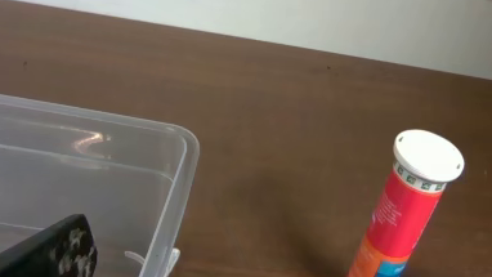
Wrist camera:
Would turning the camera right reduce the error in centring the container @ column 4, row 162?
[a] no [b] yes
[a]
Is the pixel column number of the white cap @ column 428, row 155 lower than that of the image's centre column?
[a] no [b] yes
[a]
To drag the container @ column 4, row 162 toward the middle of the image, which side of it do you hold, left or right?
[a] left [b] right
[b]
